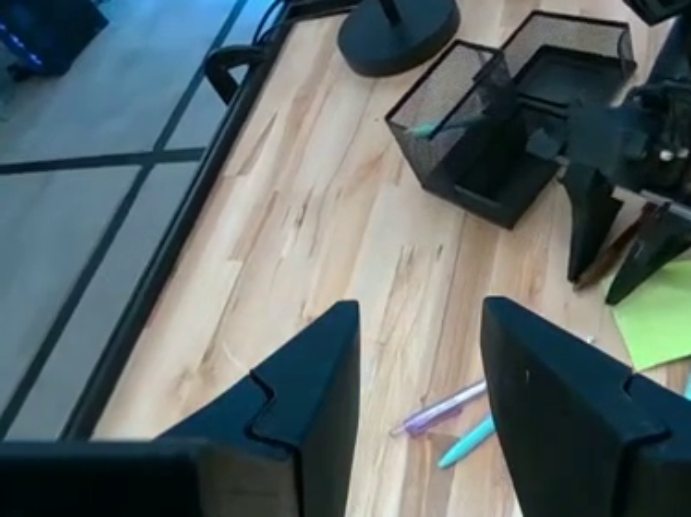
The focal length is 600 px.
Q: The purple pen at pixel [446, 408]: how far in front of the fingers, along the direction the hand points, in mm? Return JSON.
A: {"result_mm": 272}
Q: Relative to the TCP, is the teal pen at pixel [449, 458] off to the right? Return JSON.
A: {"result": true}
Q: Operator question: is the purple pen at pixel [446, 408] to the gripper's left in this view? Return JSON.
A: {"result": false}
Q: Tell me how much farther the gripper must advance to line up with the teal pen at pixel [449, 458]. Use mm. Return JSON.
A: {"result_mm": 240}
